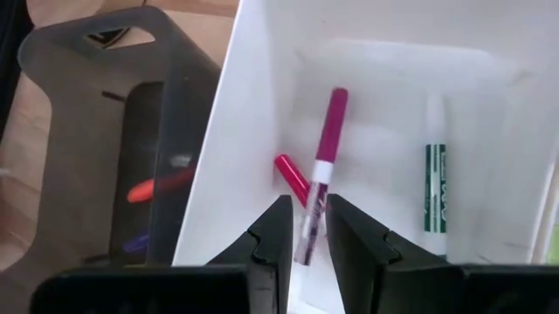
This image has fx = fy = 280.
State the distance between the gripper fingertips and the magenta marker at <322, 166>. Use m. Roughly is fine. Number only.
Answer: 0.06
